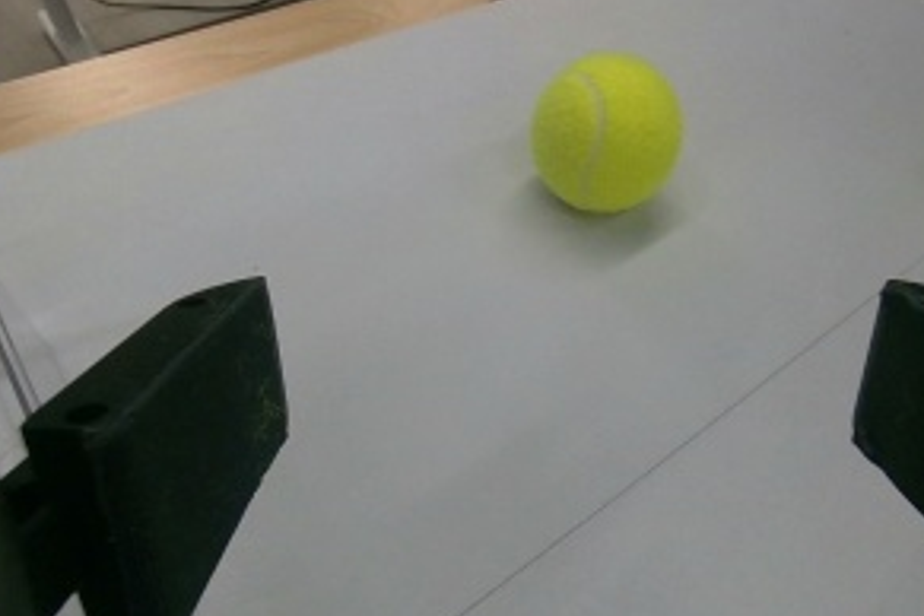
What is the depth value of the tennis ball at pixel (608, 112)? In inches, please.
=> 10.7 inches
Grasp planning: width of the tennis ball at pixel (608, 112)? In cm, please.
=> 6.0 centimeters
